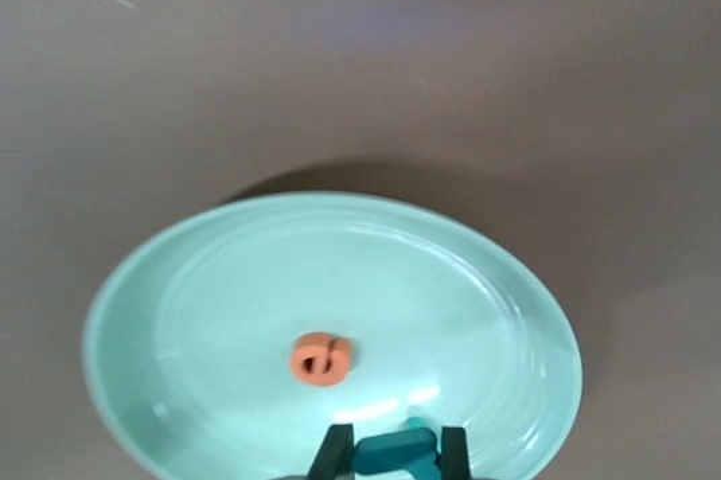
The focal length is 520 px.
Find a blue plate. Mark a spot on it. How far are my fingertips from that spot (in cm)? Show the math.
Where the fingertips would meet: at (399, 457), depth ≈ 16.4 cm
Blue plate: at (464, 343), depth ≈ 22.5 cm
Forward = object depth - fingertip depth = 22.5 - 16.4 = 6.1 cm
Right of the fingertips ≈ 2.4 cm
Down from the fingertips ≈ -2.7 cm
Straight-line distance = √(forward² + right² + down²) = √(6.1² + 2.4² + (-2.7)²) = 7.1 cm
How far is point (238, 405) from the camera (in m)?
0.246
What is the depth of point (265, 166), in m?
0.181
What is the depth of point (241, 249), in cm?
19.3
